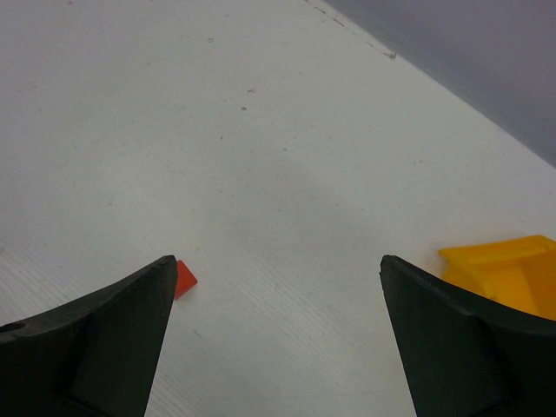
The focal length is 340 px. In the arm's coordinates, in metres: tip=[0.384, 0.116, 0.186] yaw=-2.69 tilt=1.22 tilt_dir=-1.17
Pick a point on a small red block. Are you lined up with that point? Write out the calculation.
Small red block: at (186, 278)
Going straight down, the gripper lands at: (258, 299)
Gap right in the image ≈ -0.070 m
Gap up in the image ≈ 0.018 m
Image right, in the arm's axes = (cos(yaw), sin(yaw)) = (cos(-2.69), sin(-2.69)) = (-0.900, -0.436)
Image up, in the arm's axes = (-sin(yaw), cos(yaw)) = (0.436, -0.900)
Move = gap right × image right + gap up × image up = -0.070 × (-0.900, -0.436) + 0.018 × (0.436, -0.900) = (0.071, 0.014) m
Target = tip + move = (0.384, 0.116) + (0.071, 0.014) = (0.455, 0.130) m
Length of the move = √(0.071² + 0.014²) = 0.072 m
Lined up (within 0.02 m)? 0.072 ≥ 0.02, so no
